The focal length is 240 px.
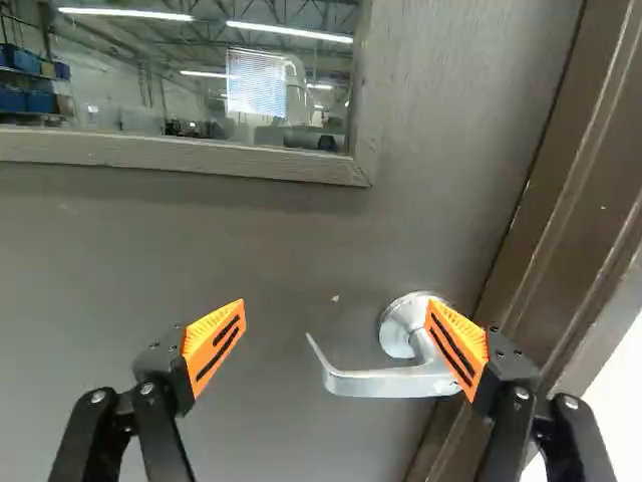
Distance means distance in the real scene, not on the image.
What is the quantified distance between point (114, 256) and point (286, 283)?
0.152 m

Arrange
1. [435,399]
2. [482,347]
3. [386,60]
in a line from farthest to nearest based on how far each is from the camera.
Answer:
[435,399] > [386,60] > [482,347]

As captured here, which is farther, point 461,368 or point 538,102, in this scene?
point 538,102

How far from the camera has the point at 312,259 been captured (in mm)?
224

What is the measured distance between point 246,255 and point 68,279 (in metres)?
0.165

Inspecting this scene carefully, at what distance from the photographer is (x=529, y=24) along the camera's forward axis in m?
0.165

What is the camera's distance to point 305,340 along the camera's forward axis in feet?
0.845

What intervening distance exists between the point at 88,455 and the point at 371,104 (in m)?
0.232

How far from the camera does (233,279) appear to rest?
0.226m

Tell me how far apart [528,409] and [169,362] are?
0.517ft

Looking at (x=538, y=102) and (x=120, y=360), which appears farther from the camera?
(x=120, y=360)

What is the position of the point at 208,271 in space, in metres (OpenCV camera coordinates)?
(-0.112, 0.018, 0.221)

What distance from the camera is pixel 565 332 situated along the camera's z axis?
0.586 ft

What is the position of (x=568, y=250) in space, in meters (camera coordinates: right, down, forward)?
(0.179, -0.001, 0.176)

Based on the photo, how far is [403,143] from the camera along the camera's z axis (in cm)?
19.2

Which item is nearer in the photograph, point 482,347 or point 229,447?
point 482,347

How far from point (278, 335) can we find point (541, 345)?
0.237 metres

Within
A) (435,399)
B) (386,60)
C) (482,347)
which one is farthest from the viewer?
(435,399)

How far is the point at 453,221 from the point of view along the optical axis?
0.715ft

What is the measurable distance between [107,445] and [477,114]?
296 millimetres

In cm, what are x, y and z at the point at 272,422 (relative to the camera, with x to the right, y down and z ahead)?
(-7.2, 21.5, 30.3)

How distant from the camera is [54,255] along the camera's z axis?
20.7cm

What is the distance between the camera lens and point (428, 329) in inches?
7.01
